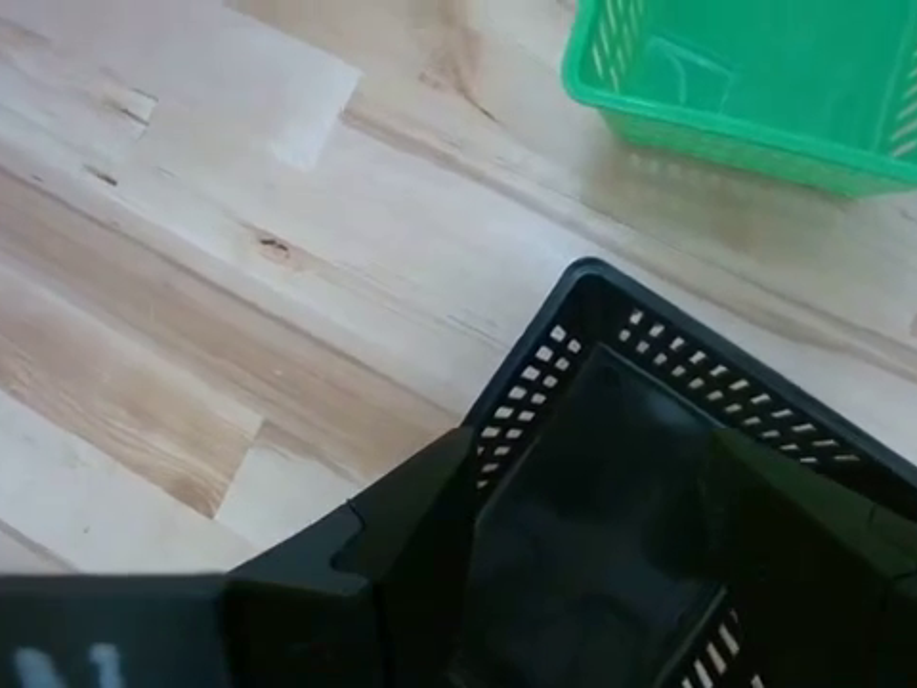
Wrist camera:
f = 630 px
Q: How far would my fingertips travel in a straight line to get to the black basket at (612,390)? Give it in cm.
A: Estimated at 10.7 cm.
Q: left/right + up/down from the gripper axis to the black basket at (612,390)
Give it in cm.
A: Move the gripper 1.7 cm right and 3.3 cm down.
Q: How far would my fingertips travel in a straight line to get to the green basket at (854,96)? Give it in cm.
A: Estimated at 17.8 cm.
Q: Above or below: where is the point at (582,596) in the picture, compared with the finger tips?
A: In the picture, the point at (582,596) is below the finger tips.
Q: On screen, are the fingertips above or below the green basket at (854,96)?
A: In the 2D image, the fingertips are below the green basket at (854,96).
